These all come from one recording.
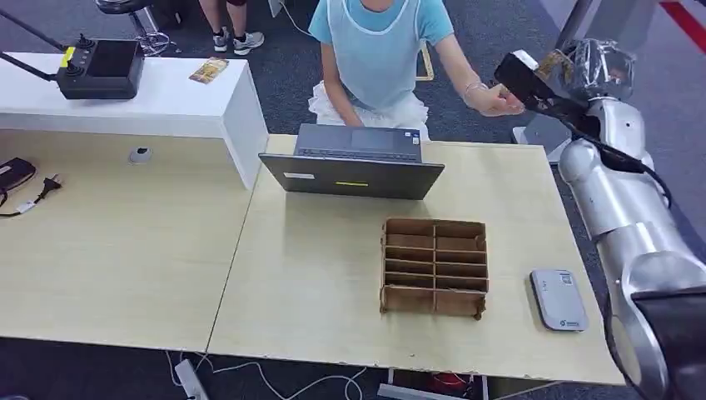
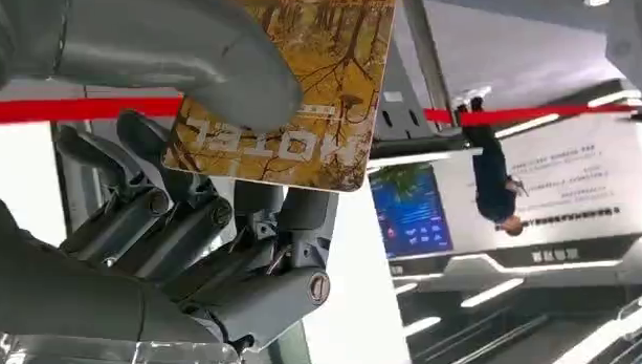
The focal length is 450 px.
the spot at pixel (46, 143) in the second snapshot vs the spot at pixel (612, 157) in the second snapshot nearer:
spot at pixel (46, 143) in the second snapshot
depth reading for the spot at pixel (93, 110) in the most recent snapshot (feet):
2.9
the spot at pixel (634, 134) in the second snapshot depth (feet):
20.5
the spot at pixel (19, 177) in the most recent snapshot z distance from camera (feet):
8.7
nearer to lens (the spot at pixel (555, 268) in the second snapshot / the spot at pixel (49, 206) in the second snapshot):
spot at pixel (49, 206) in the second snapshot
